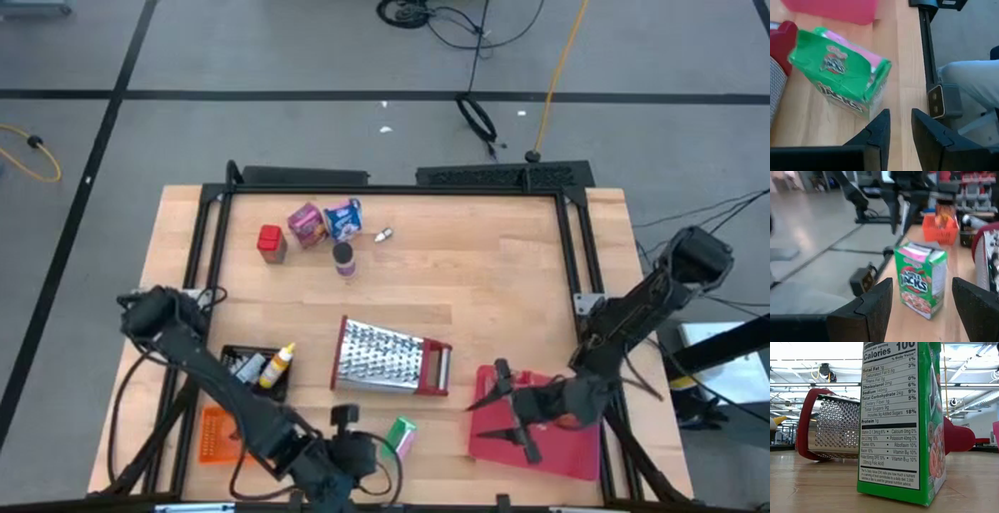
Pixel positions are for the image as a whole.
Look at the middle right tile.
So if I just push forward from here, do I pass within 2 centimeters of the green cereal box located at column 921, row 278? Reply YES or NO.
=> NO
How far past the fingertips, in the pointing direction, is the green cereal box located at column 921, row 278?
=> about 11.1 centimeters
